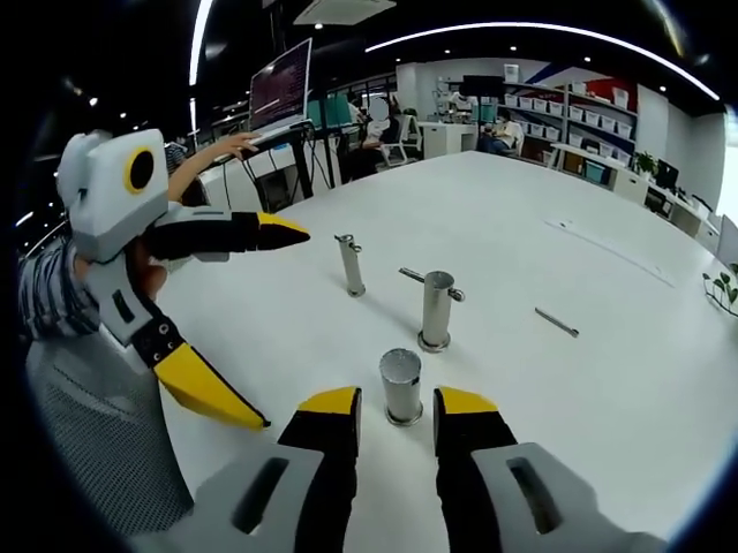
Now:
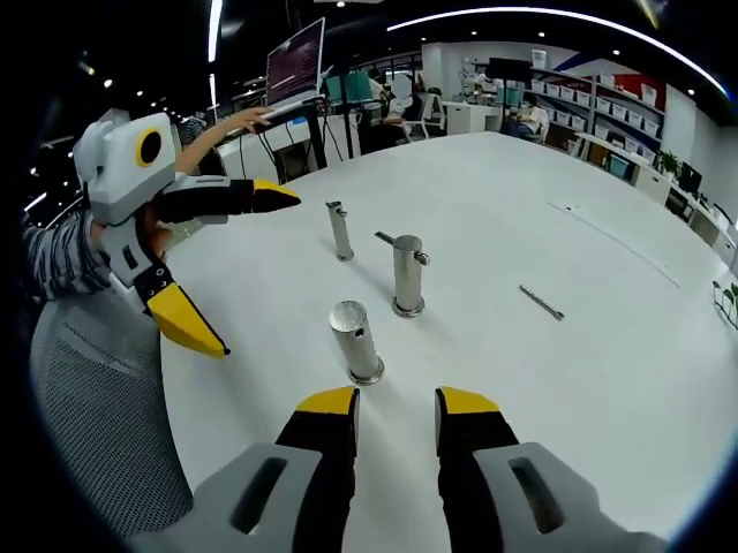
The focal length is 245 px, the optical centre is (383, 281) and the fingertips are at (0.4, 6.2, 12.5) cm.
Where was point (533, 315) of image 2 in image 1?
[550, 336]
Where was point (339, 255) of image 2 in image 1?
[350, 290]
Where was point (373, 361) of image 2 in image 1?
[415, 404]
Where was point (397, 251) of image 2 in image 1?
[429, 289]
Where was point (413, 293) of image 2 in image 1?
[441, 328]
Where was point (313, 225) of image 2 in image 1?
[319, 259]
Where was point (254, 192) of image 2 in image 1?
[259, 227]
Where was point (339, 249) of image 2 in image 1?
[350, 284]
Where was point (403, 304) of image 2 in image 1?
[429, 340]
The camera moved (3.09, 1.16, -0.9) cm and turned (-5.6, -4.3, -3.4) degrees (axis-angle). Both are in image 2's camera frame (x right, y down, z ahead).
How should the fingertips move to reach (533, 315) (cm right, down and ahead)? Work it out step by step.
In image 1: (550, 336)
Lens distortion: too large to triangulate
Depth ≈ 18.0 cm
Right of the camera ≈ 12.8 cm
Down from the camera ≈ 2.9 cm
Offset = (right, down, depth) − fingertips = (12.8, 2.9, 18.0) − (0.4, 6.2, 12.5) = (12.4, -3.3, 5.5) cm
Between the fingers? no
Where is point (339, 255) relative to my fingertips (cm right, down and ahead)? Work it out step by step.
In image 1: (350, 290)
Lens distortion: small
With the camera's turn undone = (350, 290) rotated by (5.6, 4.3, 3.4) degrees = (369, 265)
Disparity in x = 369 − 339 = 30 px
Pixels from centre = 369 − 383 = -14 px
Depth = (focal length × move right − pixels from centre × move ahead) ÷ disparity = (245 × 3.09 − (-14) × (-0.9)) ÷ 30 = (757.05 − 12.6) ÷ 30 = 744.45 ÷ 30 = 24.8 cm
Right of the camera = (x − centre x) × depth ÷ focal length = (339 − 383) × 24.8 ÷ 245 = -4.5 cm
Down from the camera = (y − centre y) × depth ÷ focal length = (255 − 281) × 24.8 ÷ 245 = -2.6 cm
Offset = (right, down, depth) − fingertips = (-4.5, -2.6, 24.8) − (0.4, 6.2, 12.5) = (-4.9, -8.8, 12.3) cm
Between the fingers? no
